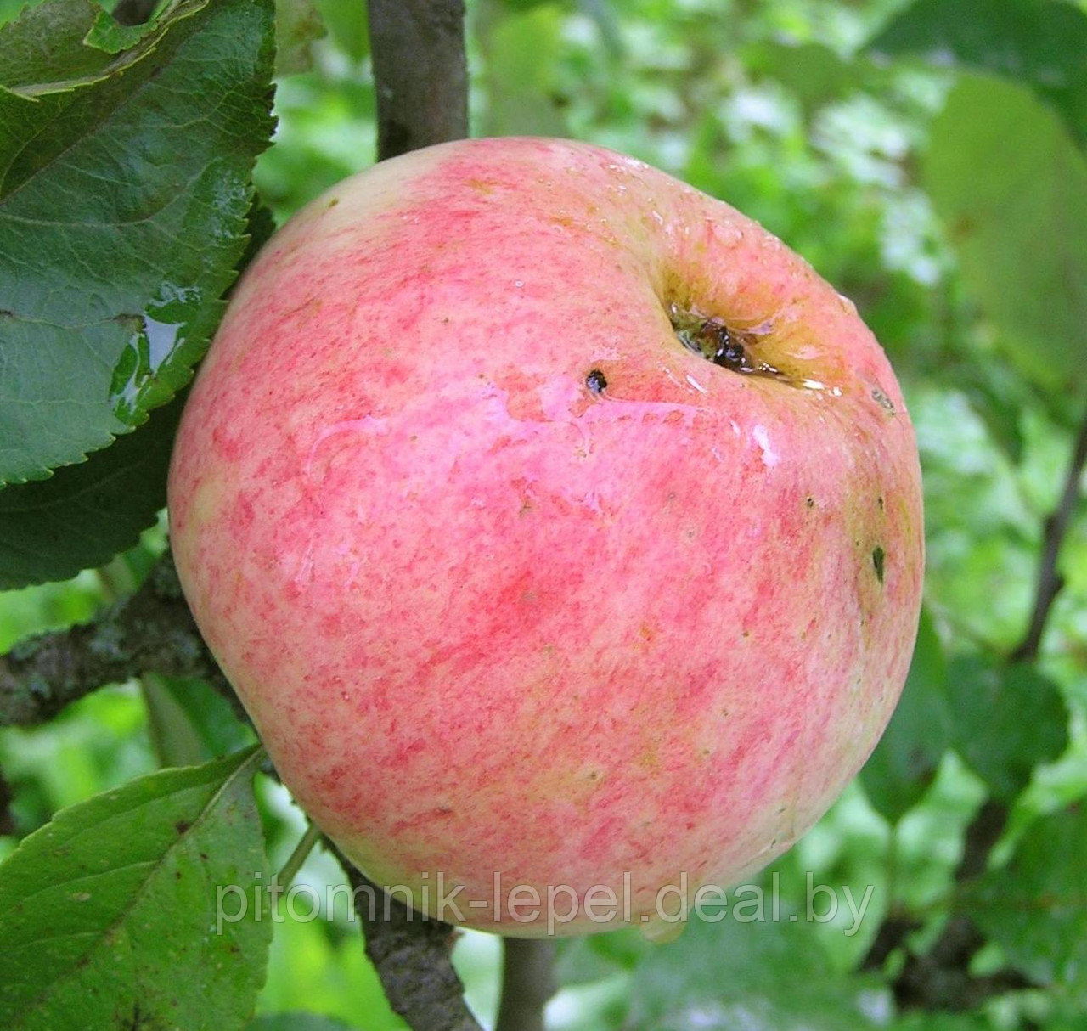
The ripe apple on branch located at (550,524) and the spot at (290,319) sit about 0.04 m from each other.
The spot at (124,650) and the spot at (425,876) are 0.05 m apart.
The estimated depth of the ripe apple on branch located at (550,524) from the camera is 0.19 m.
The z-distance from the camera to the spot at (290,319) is 0.20 m.
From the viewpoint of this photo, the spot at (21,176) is 0.20 m away.
